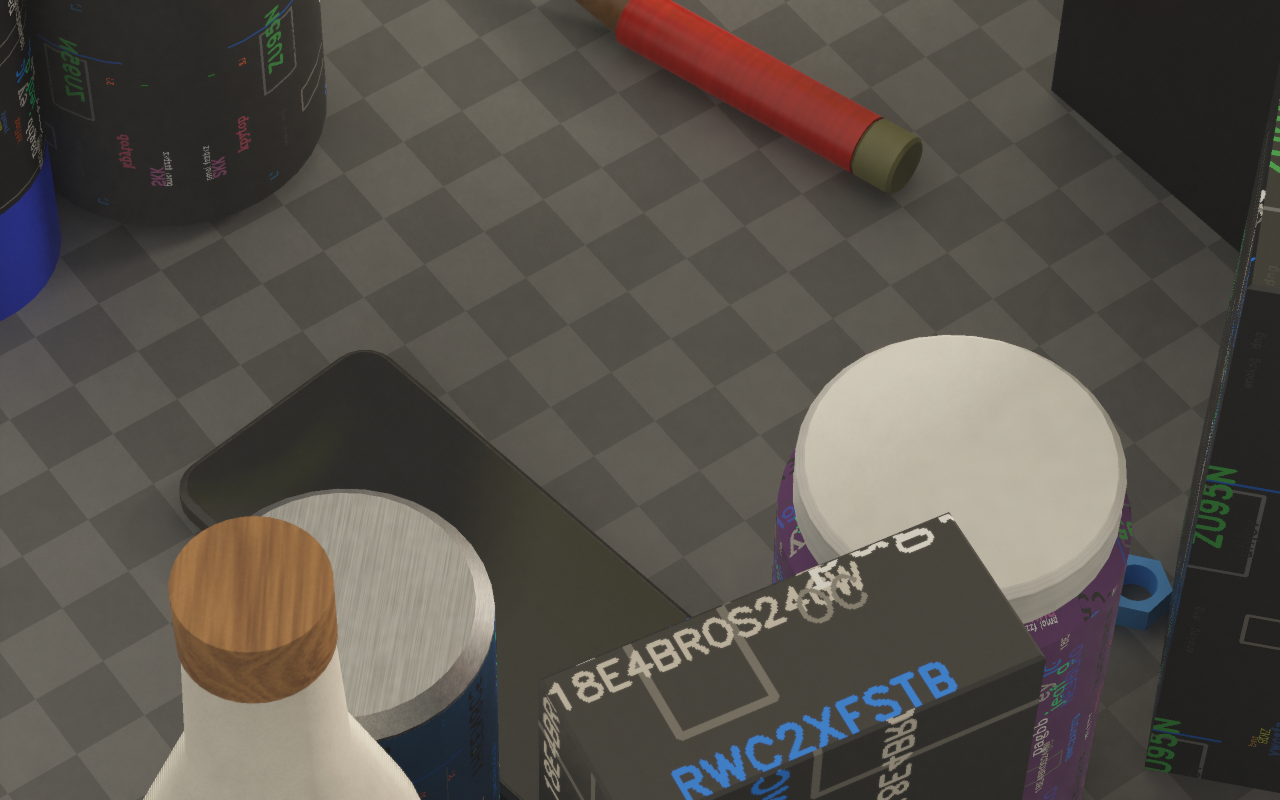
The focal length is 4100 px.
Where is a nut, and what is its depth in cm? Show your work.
Position in the image: (1154, 584)
Edge pixels: (1139, 629), (1153, 560)
Apparent size = sqrt((1153 - 1139)^2 + (629 - 560)^2) = 70 px
Physical size ≈ 1.8 cm
Depth = focal length * physical size / apparent size = 4100 * 1.8 / 70 = 105.4 cm
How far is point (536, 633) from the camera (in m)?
1.006
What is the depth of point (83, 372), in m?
1.063
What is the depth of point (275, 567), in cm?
74.7
